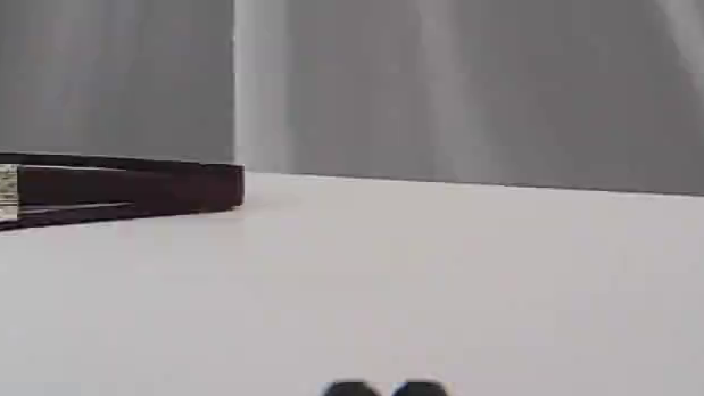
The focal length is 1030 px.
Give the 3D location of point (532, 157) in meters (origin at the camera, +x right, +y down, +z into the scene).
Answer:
(0.257, -0.057, 1.459)

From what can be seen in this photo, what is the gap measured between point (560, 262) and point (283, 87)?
0.873 metres

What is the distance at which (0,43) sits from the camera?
142.1 cm

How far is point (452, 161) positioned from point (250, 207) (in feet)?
2.761

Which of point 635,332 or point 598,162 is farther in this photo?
point 598,162

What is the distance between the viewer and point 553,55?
139.9cm

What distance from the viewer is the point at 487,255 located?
607 mm

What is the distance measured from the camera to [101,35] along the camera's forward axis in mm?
1407

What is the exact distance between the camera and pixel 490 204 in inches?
26.33

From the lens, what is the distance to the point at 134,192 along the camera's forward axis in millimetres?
633

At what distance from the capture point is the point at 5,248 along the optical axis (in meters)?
0.590

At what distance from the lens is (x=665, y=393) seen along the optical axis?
490mm

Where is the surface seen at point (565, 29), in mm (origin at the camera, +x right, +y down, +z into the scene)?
(287, -227, 1385)

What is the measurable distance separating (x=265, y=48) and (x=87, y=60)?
0.800 feet

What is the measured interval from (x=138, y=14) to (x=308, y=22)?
0.744ft

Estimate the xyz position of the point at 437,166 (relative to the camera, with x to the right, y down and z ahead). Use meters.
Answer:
(0.122, -0.045, 1.467)

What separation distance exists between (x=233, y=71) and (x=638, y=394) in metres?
1.015

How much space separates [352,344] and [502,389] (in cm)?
7.7

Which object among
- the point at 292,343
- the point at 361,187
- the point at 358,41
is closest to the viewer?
the point at 292,343

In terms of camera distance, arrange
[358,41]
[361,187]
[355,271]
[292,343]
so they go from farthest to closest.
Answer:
1. [358,41]
2. [361,187]
3. [355,271]
4. [292,343]

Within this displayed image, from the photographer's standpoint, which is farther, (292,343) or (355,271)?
(355,271)

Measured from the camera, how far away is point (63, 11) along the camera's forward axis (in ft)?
4.582

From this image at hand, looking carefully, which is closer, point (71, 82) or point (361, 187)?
point (361, 187)
